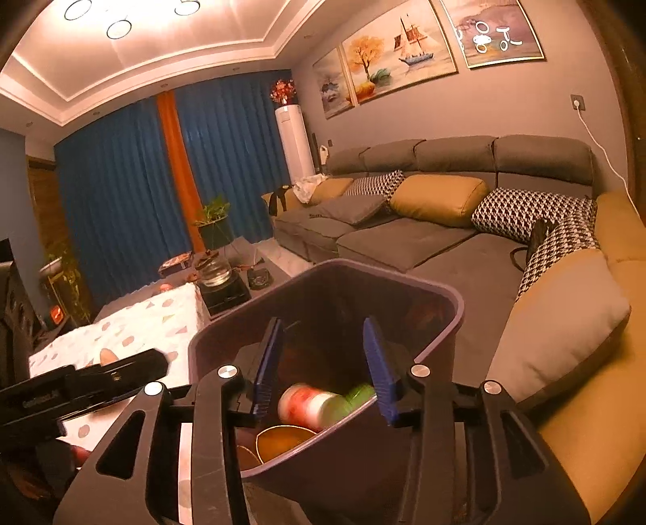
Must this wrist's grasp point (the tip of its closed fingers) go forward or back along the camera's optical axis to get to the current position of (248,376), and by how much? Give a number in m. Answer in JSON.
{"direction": "back", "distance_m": 0.048}

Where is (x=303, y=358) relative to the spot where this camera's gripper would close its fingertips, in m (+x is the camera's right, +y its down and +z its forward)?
(-0.028, 0.103, 0.228)

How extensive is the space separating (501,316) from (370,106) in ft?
7.554

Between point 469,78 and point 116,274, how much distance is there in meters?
4.224

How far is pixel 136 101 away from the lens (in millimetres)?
2087

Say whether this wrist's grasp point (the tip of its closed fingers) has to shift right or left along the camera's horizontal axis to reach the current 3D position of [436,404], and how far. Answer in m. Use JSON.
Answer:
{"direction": "right", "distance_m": 0.034}

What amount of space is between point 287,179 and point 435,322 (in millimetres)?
3427

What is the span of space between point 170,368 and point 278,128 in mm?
3389

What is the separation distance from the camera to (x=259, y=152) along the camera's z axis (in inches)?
121.84

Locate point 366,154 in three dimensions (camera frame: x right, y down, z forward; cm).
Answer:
(43.5, -105.6, 219.5)

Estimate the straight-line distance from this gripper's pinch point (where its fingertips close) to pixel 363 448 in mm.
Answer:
94

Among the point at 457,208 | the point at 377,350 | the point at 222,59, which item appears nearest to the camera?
the point at 377,350

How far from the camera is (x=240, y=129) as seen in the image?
9.482 feet

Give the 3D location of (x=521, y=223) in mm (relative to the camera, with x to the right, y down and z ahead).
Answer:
(900, -188, 844)

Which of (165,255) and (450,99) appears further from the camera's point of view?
(165,255)

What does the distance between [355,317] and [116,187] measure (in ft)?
11.369

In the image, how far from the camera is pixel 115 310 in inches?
87.62

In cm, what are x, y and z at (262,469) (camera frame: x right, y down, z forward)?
(-3.2, 11.2, 10.0)

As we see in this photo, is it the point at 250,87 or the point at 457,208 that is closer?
the point at 457,208

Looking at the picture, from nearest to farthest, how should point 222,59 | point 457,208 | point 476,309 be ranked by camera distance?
point 476,309
point 457,208
point 222,59

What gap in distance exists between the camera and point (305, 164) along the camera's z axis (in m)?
3.111

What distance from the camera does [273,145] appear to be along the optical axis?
10.336 feet

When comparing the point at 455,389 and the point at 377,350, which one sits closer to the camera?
the point at 455,389

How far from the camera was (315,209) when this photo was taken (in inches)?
84.25

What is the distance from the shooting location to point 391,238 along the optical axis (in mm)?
1315

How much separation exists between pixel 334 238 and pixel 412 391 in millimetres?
1535

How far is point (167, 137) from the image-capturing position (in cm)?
246.7
